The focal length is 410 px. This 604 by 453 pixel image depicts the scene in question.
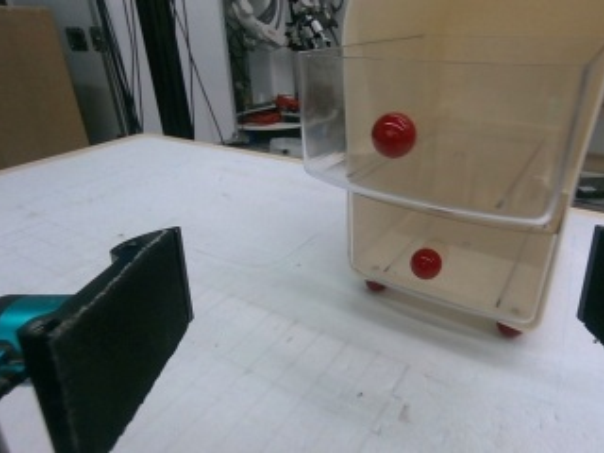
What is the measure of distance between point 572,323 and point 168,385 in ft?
0.777

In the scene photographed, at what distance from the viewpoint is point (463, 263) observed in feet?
0.794

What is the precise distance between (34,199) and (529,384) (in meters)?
0.528

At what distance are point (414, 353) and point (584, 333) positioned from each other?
0.103 metres

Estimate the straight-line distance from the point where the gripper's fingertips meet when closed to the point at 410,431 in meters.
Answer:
0.120

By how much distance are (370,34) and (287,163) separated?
318mm

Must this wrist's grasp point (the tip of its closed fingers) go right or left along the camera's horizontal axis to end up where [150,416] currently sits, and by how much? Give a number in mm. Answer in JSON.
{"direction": "left", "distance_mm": 94}

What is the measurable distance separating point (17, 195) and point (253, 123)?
2.378 meters

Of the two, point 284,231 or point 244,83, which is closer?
point 284,231

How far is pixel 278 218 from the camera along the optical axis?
0.401 m

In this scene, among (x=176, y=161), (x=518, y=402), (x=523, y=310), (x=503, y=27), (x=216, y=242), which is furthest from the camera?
(x=176, y=161)

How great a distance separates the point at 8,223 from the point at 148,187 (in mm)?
138

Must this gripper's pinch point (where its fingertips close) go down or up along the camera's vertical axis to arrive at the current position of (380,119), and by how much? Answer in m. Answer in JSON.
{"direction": "up", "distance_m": 0.047}

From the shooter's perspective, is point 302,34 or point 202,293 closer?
point 202,293

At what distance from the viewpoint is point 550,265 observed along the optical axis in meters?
0.200

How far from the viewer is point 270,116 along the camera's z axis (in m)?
2.831

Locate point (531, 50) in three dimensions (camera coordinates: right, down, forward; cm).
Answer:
(17.1, -13.2, 29.0)

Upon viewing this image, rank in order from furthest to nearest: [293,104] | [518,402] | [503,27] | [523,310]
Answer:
[293,104] → [503,27] → [523,310] → [518,402]

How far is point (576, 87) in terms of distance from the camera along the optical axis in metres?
0.149

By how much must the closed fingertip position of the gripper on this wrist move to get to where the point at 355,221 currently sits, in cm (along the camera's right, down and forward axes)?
(1.6, -0.9, 15.4)

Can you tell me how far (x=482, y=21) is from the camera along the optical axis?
0.304 meters

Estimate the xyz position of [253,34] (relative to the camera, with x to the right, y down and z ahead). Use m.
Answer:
(-0.318, -1.293, 2.798)

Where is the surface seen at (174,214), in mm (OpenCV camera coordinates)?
(-128, -12, 430)

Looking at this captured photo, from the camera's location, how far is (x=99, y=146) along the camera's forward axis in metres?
0.694

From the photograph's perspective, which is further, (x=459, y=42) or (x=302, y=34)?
(x=302, y=34)

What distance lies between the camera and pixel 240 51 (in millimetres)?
2920

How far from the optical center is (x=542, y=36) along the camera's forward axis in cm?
28.4
